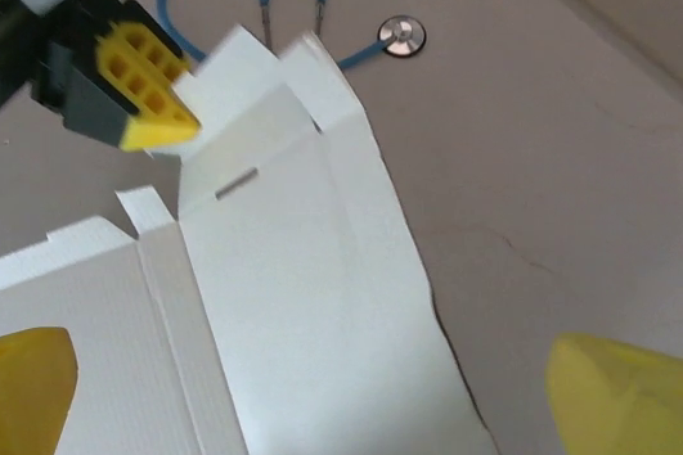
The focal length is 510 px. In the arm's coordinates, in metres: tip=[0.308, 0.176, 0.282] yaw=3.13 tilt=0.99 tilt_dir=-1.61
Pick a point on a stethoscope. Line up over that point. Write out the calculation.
Stethoscope: at (403, 37)
Where the gripper would land: (290, 420)
Offset right in the picture: about 0.100 m
Offset up in the picture: about 0.334 m
Picture right, in the arm's axes = (cos(yaw), sin(yaw)) = (cos(3.13), sin(3.13)) = (-1.000, 0.012)
Picture up, in the arm's axes = (-sin(yaw), cos(yaw)) = (-0.012, -1.000)
Move = offset right * picture right + offset up * picture up = 0.100 * (-1.000, 0.012) + 0.334 * (-0.012, -1.000) = (-0.104, -0.333) m
Goal = tip + move = (0.308, 0.176) + (-0.104, -0.333) = (0.204, -0.157) m
Length of the move = sqrt((-0.104)^2 + (-0.333)^2) = 0.349 m
Already lined up (within 0.02 m)? 0.349 >= 0.02, so no
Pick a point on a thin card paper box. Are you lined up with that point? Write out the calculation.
Thin card paper box: at (260, 341)
Where the gripper would land: (290, 420)
Offset right in the picture: about -0.016 m
Offset up in the picture: about 0.037 m
Picture right, in the arm's axes = (cos(yaw), sin(yaw)) = (cos(3.13), sin(3.13)) = (-1.000, 0.012)
Picture up, in the arm's axes = (-sin(yaw), cos(yaw)) = (-0.012, -1.000)
Move = offset right * picture right + offset up * picture up = -0.016 * (-1.000, 0.012) + 0.037 * (-0.012, -1.000) = (0.016, -0.037) m
Goal = tip + move = (0.308, 0.176) + (0.016, -0.037) = (0.324, 0.139) m
Length of the move = sqrt(0.016^2 + (-0.037)^2) = 0.040 m
Lined up (within 0.02 m)? 0.040 >= 0.02, so no
